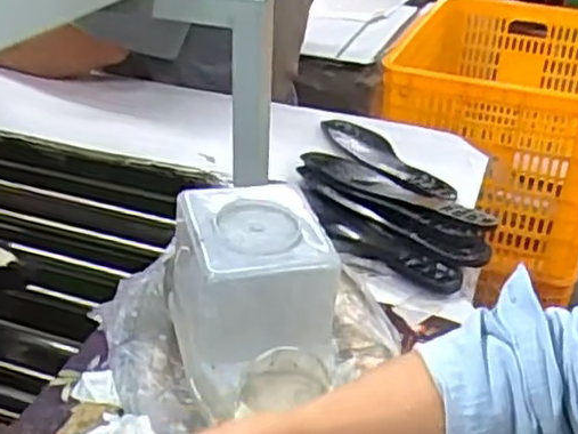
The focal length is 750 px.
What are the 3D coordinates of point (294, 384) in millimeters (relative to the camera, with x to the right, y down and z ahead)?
(4, 122, 548)

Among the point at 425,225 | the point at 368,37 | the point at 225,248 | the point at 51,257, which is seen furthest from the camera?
the point at 368,37

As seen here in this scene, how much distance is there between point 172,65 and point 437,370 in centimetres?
93.2

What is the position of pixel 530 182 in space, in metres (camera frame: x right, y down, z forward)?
(0.459, -0.066, 1.412)

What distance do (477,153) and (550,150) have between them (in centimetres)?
37.8

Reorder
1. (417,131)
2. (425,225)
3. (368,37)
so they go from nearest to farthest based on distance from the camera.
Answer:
1. (425,225)
2. (417,131)
3. (368,37)

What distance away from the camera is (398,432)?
33.6cm

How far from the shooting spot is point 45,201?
1045 millimetres

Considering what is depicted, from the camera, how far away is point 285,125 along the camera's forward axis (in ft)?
3.66

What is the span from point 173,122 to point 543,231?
0.75 meters

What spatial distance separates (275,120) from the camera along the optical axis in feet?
3.69

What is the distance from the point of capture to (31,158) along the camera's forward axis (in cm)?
106.9

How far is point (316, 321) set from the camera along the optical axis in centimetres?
54.5

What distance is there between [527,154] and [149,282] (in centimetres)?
91.3

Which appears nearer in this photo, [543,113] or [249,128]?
[249,128]

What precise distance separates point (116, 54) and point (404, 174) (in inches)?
20.04

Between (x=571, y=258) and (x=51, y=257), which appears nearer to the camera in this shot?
(x=51, y=257)

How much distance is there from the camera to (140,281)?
645mm

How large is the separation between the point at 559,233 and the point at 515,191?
4.61 inches

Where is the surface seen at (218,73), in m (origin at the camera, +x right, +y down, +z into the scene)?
(-0.113, -0.229, 1.204)

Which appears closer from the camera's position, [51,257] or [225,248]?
[225,248]

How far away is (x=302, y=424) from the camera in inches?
12.44

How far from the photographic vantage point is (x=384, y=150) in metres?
1.01
